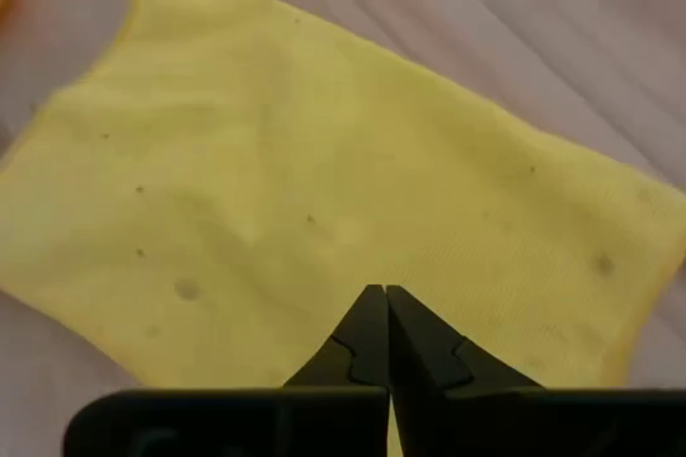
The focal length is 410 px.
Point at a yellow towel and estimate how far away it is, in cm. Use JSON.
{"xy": [259, 170], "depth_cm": 19.4}
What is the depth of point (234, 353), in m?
0.174
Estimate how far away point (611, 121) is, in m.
0.207
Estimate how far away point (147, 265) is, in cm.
18.5
